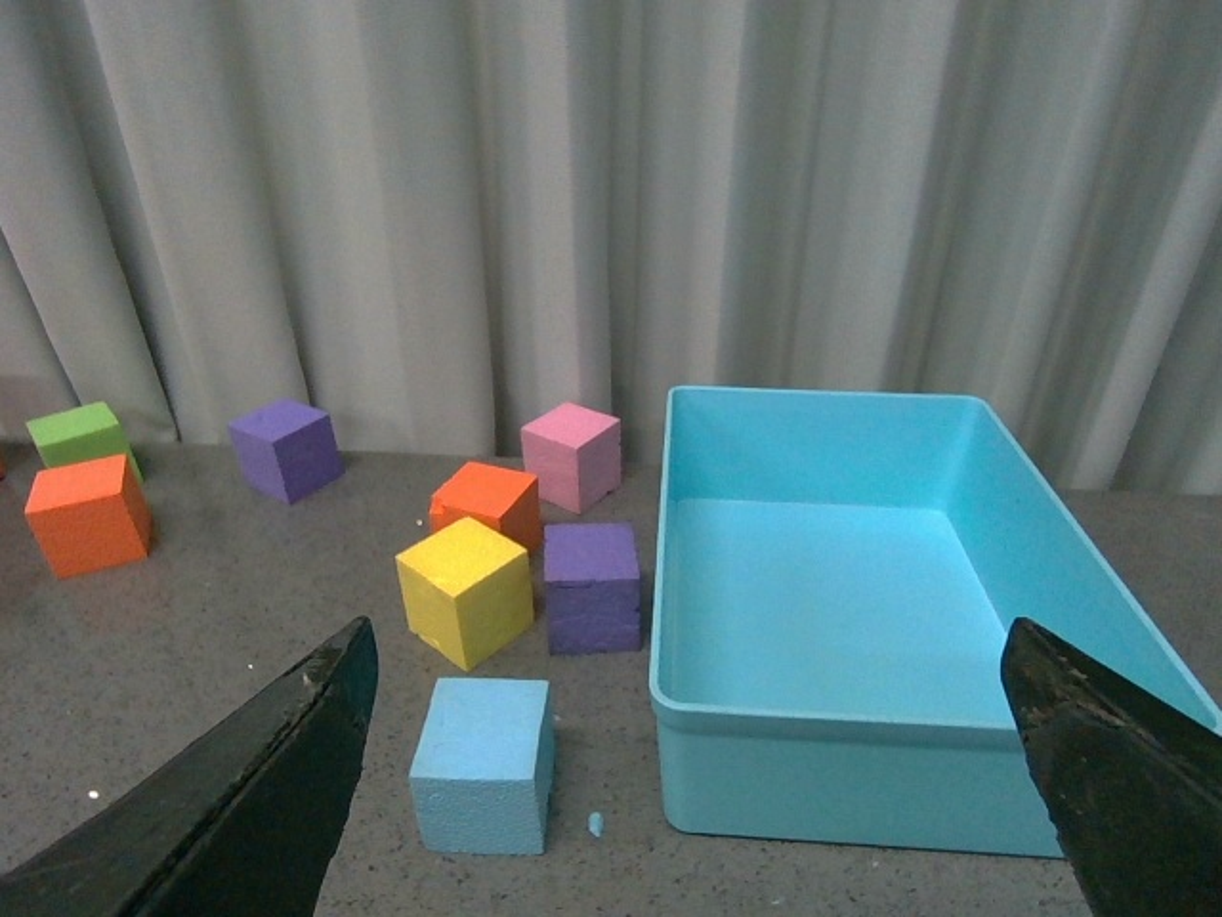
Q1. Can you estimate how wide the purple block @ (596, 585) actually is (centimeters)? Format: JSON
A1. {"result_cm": 5.8}

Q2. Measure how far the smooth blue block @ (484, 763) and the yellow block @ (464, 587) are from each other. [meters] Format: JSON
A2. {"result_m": 0.120}

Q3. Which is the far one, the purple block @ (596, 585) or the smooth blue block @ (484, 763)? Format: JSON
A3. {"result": "purple block"}

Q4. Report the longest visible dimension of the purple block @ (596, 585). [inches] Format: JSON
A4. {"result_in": 3.2}

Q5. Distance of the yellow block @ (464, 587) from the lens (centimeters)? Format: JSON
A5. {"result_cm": 44.7}

